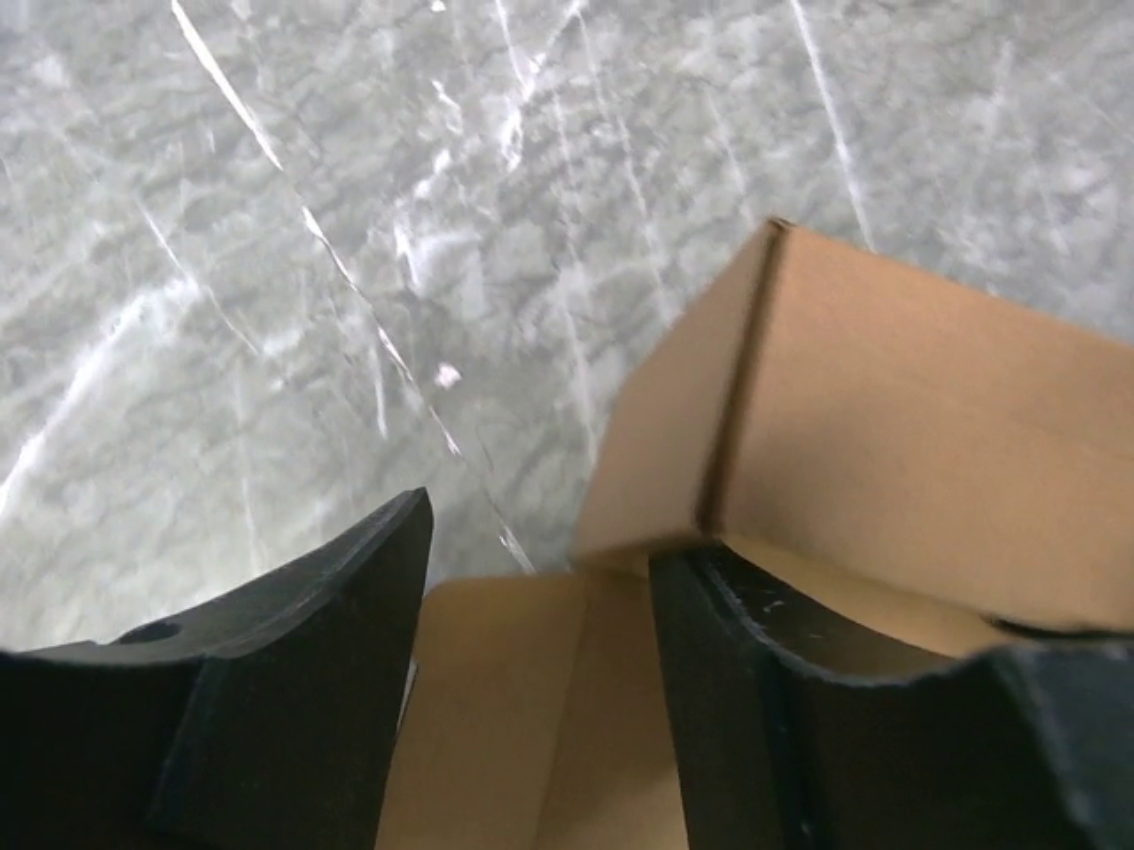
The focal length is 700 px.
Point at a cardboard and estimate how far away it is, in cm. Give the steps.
Position in the image: (869, 417)
Opposite edges: (855, 576), (920, 271)
Size in pixels = sqrt((920 - 855)**2 + (576 - 271)**2) = 312 px
Real size ~ 4.8 cm
Depth = focal length * real size / size in pixels = 700 * 4.8 / 312 = 10.8 cm
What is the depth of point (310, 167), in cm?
19.2
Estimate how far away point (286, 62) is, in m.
0.199
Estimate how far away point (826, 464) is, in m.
0.100
